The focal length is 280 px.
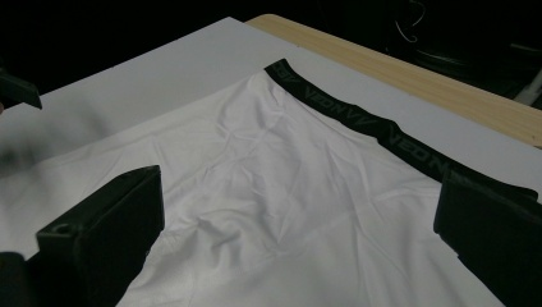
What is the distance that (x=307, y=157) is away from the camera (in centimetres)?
28.4

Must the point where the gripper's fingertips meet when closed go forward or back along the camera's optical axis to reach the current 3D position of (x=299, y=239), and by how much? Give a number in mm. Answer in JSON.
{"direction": "forward", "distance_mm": 115}

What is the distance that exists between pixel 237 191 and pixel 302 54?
0.269 metres

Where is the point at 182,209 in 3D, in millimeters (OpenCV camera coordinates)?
(-83, 51, 261)

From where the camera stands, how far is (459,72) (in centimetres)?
143.0

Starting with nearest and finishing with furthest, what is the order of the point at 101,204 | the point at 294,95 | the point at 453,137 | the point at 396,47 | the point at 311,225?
the point at 101,204, the point at 311,225, the point at 453,137, the point at 294,95, the point at 396,47

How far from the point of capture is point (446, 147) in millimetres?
276

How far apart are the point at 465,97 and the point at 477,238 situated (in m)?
0.364

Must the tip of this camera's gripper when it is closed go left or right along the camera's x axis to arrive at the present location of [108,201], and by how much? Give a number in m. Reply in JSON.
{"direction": "left", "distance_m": 0.047}

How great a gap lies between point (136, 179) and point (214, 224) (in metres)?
0.180

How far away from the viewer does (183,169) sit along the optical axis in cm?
29.5

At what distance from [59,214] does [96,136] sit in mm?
114

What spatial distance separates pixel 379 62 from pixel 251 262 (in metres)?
0.372

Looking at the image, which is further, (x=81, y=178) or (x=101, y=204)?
(x=81, y=178)

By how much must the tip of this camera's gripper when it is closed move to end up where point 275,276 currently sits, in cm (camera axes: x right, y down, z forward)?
(-0.5, 8.5, 9.8)

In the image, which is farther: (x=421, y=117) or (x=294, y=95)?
(x=294, y=95)

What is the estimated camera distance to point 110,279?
0.061 meters

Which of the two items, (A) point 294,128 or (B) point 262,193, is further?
(A) point 294,128

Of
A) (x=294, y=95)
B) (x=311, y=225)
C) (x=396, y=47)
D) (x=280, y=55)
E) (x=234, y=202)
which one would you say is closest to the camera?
(x=311, y=225)

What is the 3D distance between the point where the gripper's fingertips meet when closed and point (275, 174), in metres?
0.163

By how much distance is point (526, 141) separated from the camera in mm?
300

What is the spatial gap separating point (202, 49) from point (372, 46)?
117.4 cm

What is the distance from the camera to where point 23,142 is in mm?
361

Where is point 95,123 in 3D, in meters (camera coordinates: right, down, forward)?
(-0.235, -0.042, 0.370)

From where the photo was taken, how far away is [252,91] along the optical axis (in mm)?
374

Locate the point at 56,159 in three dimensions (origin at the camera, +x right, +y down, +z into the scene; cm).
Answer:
(-25.6, 0.6, 33.0)

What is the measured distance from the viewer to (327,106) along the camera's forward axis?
33.6 cm
